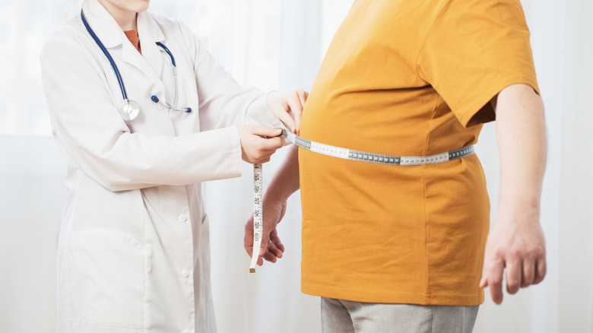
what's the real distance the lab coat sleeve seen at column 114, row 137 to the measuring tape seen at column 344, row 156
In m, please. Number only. 0.58
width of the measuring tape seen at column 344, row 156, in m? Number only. 0.02
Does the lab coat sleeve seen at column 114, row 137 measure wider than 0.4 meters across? Nope.
